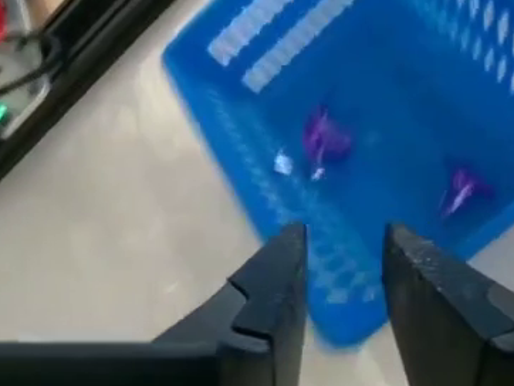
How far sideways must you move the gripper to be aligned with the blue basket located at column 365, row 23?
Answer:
1.6 cm right.
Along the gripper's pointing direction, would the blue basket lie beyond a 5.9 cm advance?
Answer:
Yep.
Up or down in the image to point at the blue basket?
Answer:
Up.
